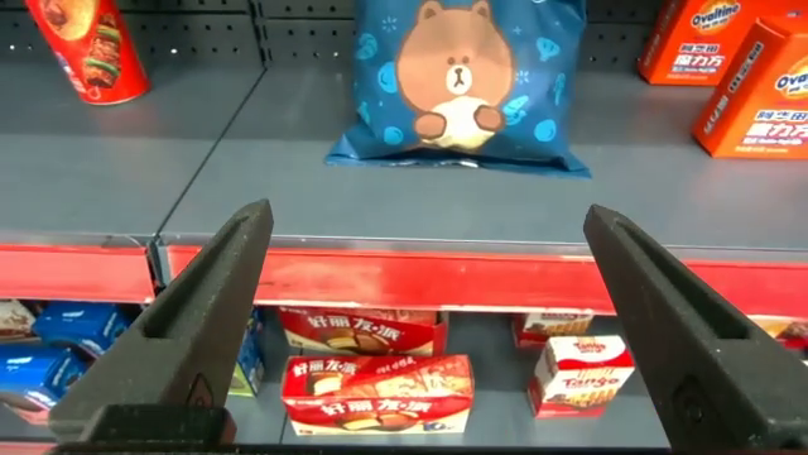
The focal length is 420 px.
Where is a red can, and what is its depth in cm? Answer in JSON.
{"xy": [82, 25], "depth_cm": 36.7}
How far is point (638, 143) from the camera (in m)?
0.368
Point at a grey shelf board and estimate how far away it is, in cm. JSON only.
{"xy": [99, 162], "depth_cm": 34.6}
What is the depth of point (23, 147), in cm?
36.8
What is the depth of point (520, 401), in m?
0.613
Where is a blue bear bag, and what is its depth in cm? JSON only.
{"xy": [463, 62], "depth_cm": 30.2}
